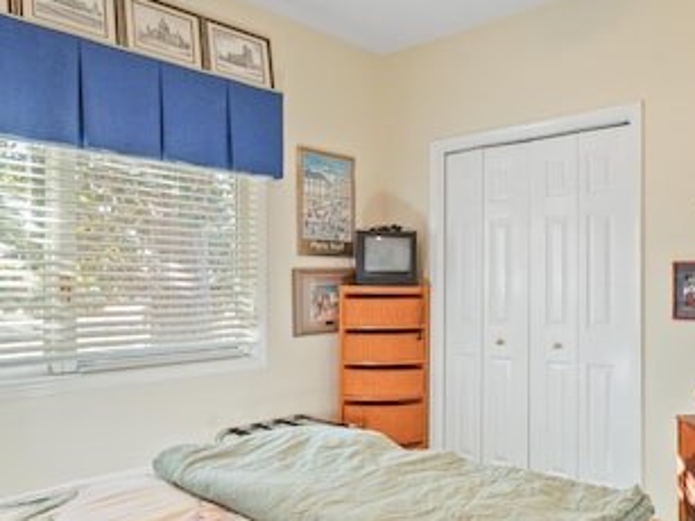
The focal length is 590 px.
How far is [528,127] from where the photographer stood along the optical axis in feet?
10.2

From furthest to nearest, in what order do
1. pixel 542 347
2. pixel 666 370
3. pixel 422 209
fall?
pixel 422 209 → pixel 542 347 → pixel 666 370

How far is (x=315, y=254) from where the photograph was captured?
3475 millimetres

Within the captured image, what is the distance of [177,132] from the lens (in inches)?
115

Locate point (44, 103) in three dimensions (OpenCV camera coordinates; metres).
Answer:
(-1.10, -0.59, 2.58)

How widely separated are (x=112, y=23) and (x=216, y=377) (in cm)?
162

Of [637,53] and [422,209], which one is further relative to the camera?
[422,209]

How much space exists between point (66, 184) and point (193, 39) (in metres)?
0.88

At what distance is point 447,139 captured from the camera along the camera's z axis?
3512 millimetres

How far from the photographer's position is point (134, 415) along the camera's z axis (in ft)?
9.27

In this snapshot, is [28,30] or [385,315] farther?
[385,315]

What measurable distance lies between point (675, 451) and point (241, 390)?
2.13 m

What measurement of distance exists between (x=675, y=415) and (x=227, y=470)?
1958 millimetres

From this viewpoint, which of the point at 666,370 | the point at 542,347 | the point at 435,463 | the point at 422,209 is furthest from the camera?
the point at 422,209

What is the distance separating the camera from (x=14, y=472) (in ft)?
8.21

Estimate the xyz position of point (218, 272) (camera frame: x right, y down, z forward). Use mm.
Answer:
(-600, 69, 3183)

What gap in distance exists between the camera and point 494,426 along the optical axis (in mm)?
3229

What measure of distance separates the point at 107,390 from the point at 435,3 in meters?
2.43

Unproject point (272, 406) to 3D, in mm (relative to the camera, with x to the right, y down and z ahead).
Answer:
(-353, 776, 3258)

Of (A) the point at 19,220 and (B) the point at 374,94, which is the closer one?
(A) the point at 19,220

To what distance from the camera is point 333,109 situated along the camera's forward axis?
360cm

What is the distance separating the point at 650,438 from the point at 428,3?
247 cm

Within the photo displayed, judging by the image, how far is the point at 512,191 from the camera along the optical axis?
321cm
